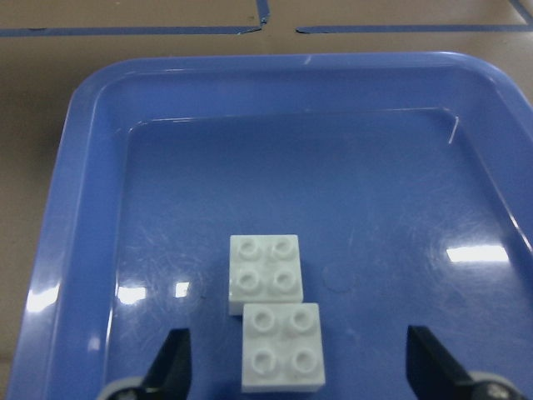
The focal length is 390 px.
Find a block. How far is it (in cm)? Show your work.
Pixel: (281, 337)
Edge pixels: (242, 347), (321, 347)
Size in the image = 321 − 242 = 79 px
Real size ≈ 3.2 cm
Distance from the camera = focal length × real size ÷ size in the image = 390 × 3.2 ÷ 79 = 15.8 cm
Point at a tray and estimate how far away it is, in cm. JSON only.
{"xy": [389, 158], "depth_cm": 24.0}
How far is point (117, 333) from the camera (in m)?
0.172
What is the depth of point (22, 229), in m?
0.199
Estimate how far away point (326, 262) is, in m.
0.197
